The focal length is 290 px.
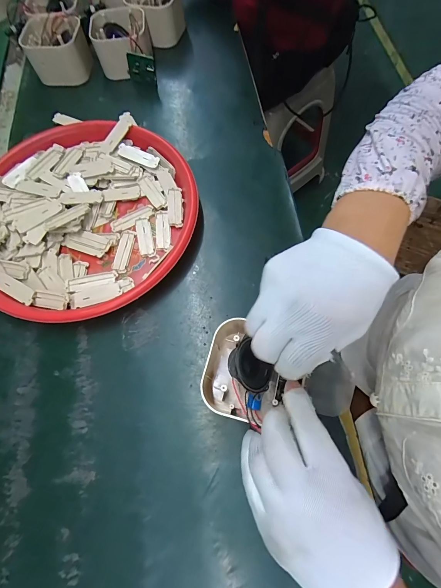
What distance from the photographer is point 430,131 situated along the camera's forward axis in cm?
25.1

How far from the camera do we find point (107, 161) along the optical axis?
15.87 inches

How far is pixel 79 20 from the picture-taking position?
47.9 centimetres

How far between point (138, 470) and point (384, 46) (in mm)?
2035

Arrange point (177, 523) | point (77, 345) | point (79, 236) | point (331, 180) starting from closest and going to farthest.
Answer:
1. point (177, 523)
2. point (77, 345)
3. point (79, 236)
4. point (331, 180)

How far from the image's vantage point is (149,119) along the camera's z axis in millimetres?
465

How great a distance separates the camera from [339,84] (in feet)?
3.03

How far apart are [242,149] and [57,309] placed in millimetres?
331

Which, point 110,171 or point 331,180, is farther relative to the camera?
point 331,180

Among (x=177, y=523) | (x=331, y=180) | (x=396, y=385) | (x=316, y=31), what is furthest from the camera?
(x=331, y=180)

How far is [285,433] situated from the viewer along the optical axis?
0.702 ft

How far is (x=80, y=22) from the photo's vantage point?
473mm

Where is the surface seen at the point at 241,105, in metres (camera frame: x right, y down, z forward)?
(0.033, -0.294, 0.454)

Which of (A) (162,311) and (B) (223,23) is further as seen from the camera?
(B) (223,23)

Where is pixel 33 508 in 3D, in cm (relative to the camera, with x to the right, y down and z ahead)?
(-17.9, 20.6, 27.9)

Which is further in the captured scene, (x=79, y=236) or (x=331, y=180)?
(x=331, y=180)

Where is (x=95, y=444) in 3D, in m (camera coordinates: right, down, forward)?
(-0.128, 0.153, 0.296)

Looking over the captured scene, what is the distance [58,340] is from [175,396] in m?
0.15

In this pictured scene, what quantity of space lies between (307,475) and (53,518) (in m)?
0.25

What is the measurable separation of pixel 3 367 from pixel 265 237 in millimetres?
347

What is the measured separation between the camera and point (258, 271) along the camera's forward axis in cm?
36.5

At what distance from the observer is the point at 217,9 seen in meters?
0.55

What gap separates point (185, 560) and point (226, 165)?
461mm
